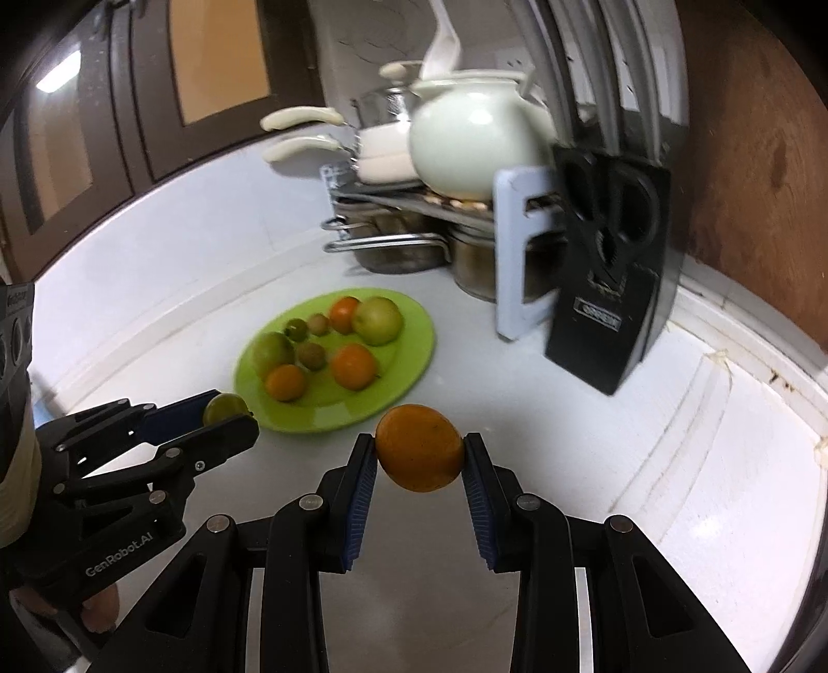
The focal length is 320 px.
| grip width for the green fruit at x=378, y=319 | 2.0 in |
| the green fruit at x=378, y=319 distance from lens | 12.2 in |
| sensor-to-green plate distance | 10.6 in |
